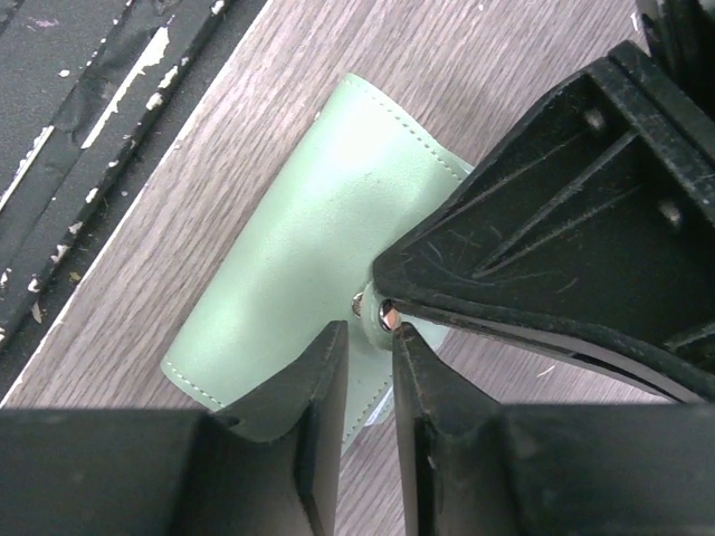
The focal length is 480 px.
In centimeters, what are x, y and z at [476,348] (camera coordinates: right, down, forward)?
(5.0, 3.4, 19.8)

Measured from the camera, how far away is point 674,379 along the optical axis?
7.7 centimetres

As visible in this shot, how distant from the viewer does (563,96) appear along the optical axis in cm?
10.8

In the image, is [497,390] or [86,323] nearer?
[86,323]

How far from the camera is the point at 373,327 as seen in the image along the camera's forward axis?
0.148 meters

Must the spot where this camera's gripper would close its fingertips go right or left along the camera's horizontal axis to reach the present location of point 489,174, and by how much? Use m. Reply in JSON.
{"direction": "right", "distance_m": 0.031}

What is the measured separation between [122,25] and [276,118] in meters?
0.049

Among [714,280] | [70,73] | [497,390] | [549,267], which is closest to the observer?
[714,280]

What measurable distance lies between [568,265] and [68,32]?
0.475ft

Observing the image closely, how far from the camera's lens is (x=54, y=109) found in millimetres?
138

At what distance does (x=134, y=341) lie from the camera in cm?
15.7

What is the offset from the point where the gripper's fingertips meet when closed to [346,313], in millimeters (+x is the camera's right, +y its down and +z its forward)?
(-6, -5, 6)

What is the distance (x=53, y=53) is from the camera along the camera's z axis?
5.34 inches

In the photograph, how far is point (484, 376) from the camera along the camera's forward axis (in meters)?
0.202

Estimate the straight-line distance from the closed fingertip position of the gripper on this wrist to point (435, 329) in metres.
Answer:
0.035

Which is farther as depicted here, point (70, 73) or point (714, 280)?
point (70, 73)

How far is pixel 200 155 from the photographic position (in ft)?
0.500

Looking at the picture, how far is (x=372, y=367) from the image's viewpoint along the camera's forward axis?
15.9 cm

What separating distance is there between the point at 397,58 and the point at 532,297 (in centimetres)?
10.0

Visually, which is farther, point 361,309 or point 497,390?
point 497,390

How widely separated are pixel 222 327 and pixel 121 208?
4.8cm

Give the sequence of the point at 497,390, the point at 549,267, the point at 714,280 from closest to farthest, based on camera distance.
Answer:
the point at 714,280 < the point at 549,267 < the point at 497,390

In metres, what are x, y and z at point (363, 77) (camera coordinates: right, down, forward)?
(0.002, -0.064, 0.163)

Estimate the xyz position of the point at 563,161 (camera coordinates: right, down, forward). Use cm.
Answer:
(5.0, -2.6, 11.6)

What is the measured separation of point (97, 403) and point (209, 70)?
11.1 centimetres

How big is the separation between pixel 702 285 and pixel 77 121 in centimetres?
16.0

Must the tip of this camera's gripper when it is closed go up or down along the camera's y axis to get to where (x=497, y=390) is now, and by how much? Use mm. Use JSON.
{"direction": "down", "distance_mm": 33}
